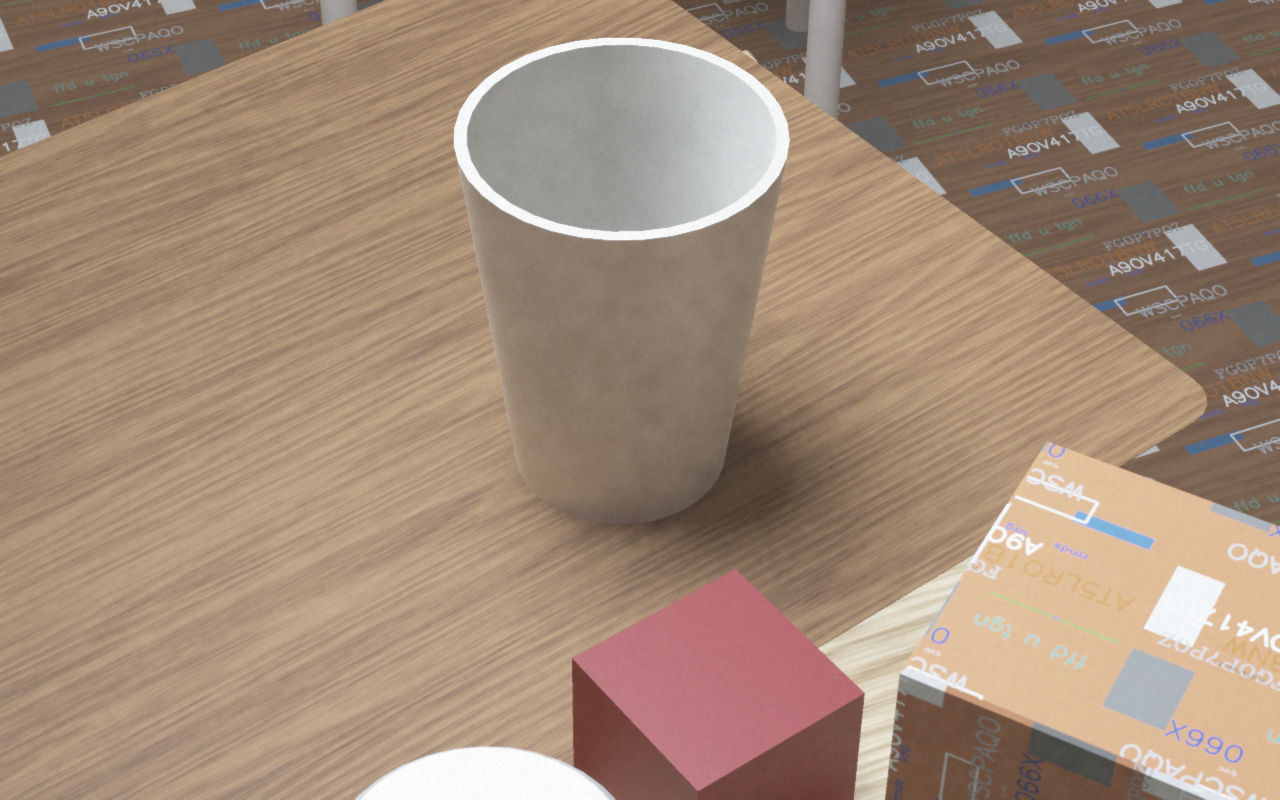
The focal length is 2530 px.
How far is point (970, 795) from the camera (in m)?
0.425
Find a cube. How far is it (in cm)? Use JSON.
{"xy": [716, 705], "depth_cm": 56.0}
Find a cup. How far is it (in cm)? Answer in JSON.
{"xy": [620, 307], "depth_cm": 60.2}
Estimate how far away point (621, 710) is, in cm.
55.8
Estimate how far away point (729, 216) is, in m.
0.591
